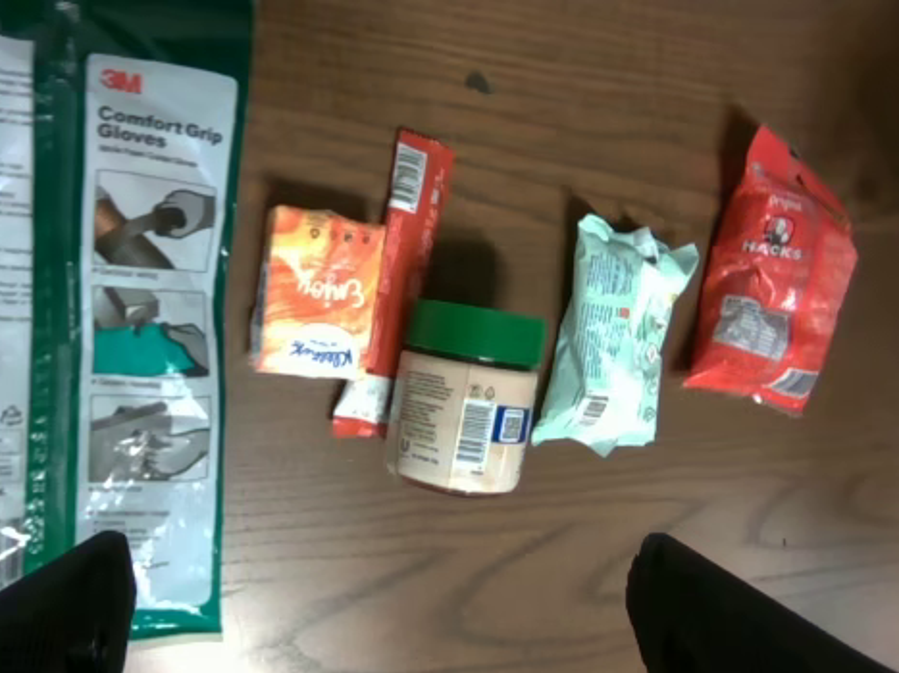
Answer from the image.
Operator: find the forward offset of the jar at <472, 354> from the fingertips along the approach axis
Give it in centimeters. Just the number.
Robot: 17.3
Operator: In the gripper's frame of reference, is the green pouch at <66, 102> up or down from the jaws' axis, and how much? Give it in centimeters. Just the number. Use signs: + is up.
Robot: +5.0
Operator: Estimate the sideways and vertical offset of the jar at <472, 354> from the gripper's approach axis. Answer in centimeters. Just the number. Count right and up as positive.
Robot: (+4.2, -5.1)
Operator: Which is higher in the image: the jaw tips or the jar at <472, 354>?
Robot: The jar at <472, 354>.
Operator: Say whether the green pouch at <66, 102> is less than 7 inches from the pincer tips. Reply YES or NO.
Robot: NO.
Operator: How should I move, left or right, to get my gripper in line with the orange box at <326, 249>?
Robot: left
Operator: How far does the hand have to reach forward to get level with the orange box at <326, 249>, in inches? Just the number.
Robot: 7.9
